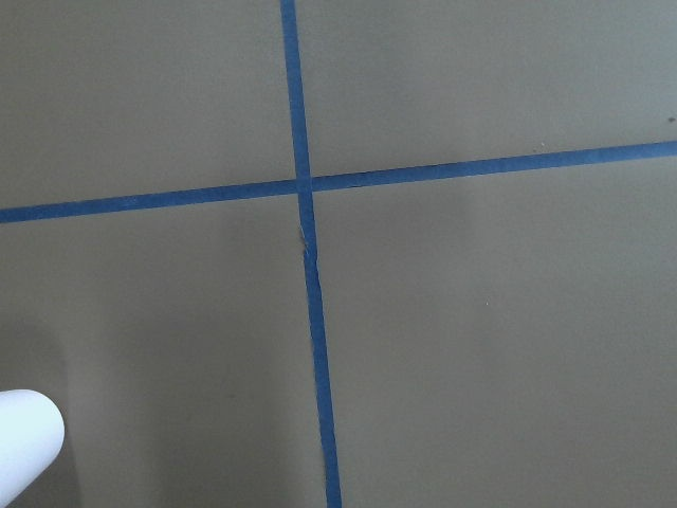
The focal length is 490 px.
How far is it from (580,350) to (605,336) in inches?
0.80

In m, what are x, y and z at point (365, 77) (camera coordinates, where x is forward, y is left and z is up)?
(0.339, -0.018, 0.121)

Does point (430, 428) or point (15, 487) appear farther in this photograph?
point (430, 428)

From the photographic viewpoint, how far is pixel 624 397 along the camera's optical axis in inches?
13.13

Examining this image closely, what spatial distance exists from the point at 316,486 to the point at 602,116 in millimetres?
320

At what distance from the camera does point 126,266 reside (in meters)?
0.335

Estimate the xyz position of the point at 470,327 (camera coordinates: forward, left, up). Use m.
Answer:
(0.334, -0.089, -0.051)

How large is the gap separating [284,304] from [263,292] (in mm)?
16

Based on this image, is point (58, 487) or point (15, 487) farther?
point (58, 487)

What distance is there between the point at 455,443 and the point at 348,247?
0.499 feet

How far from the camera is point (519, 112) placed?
33.8cm

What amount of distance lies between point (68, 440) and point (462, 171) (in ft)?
1.068

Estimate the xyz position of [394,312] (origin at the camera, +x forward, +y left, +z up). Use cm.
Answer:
(33.4, -3.7, -4.1)

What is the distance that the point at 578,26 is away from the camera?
34.1cm

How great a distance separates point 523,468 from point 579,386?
6.7 centimetres

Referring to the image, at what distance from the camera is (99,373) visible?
1.092 ft

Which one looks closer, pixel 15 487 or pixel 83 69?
pixel 15 487

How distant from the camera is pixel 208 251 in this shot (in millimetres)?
335

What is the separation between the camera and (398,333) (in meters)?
0.334

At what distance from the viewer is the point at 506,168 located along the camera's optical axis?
33.7 centimetres

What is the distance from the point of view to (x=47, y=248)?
0.335 meters
